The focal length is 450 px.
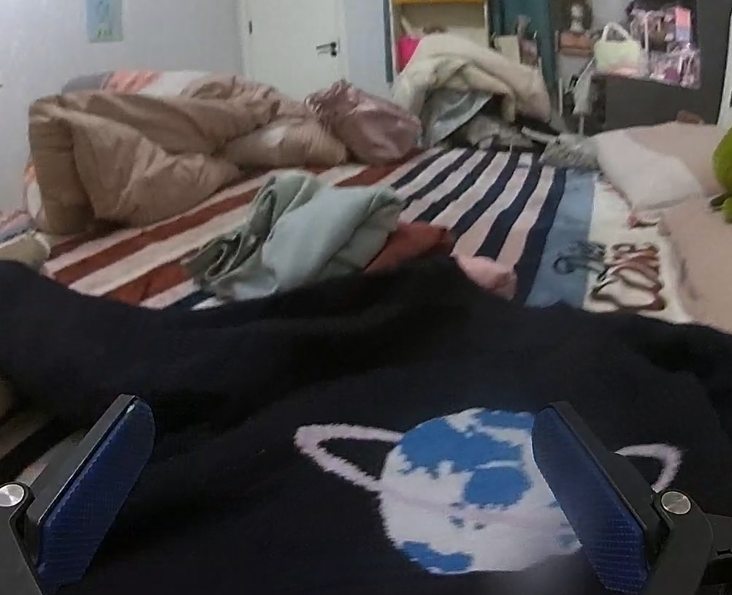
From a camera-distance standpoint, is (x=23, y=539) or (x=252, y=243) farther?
(x=252, y=243)

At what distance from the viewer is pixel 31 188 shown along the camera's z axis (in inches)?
32.52

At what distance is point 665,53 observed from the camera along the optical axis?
4.689ft

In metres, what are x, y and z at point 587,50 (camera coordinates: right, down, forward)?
(1.432, -1.527, 2.289)

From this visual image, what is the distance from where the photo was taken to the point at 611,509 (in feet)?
0.237

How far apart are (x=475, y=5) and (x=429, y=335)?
8.945 feet

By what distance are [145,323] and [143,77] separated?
1124mm

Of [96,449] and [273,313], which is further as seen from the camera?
[273,313]

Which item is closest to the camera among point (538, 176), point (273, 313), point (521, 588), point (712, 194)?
point (521, 588)

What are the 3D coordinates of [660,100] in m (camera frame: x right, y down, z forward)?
(0.950, -0.606, 1.110)

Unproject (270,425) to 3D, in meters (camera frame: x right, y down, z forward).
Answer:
(-0.064, 0.088, 0.296)

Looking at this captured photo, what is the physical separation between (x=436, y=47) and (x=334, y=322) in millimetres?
1734

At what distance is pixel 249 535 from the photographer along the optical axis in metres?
0.218

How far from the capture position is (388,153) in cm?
111.1

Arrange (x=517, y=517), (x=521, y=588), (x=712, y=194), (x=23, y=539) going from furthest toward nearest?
(x=712, y=194) → (x=517, y=517) → (x=521, y=588) → (x=23, y=539)

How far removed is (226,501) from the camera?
0.754 ft

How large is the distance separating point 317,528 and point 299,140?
101.2cm

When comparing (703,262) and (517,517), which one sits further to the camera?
(703,262)

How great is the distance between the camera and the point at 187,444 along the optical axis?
0.912 ft

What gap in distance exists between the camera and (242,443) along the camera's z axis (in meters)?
0.273

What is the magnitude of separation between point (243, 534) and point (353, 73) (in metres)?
3.256

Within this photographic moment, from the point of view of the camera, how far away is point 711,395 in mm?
229

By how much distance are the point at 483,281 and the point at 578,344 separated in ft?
0.396
